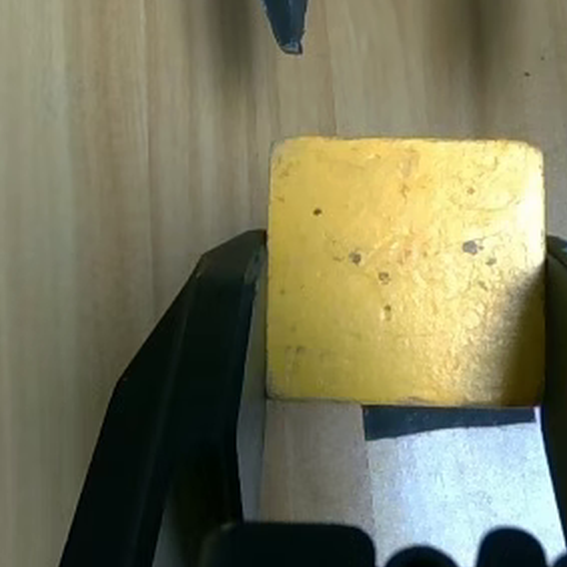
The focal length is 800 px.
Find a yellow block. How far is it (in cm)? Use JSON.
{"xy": [403, 241], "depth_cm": 11.5}
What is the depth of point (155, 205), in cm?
22.5
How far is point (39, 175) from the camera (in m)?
0.225
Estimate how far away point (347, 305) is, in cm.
11.4
